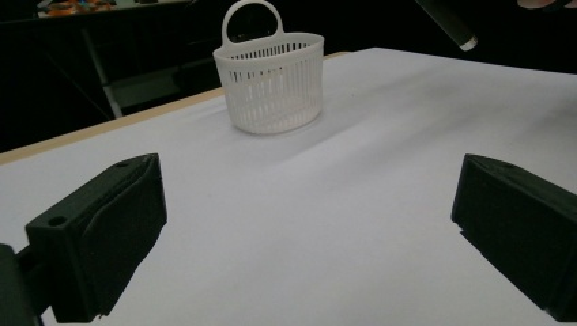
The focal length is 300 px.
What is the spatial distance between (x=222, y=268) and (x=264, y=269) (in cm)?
3.0

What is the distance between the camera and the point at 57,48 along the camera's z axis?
1405 mm

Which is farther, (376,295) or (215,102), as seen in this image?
(215,102)

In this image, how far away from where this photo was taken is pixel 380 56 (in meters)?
0.63

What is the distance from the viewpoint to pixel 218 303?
184 millimetres

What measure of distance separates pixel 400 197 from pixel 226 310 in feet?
0.54

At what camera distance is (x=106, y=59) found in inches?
57.98

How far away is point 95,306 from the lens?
63mm

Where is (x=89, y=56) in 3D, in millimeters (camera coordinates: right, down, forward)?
(-956, -514, 1404)

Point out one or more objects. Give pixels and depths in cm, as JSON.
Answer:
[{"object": "basket", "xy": [270, 84], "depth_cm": 32.9}]

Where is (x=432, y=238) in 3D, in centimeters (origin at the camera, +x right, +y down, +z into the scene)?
(10.5, 5.5, 21.6)

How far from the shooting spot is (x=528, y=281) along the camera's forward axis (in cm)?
7.3

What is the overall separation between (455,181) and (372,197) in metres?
0.08

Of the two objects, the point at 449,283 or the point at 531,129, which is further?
the point at 531,129

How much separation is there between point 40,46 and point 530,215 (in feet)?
6.02

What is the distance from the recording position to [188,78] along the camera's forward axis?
1.32 m

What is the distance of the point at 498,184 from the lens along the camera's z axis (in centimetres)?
7.8

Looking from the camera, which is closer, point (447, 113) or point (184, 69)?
point (447, 113)
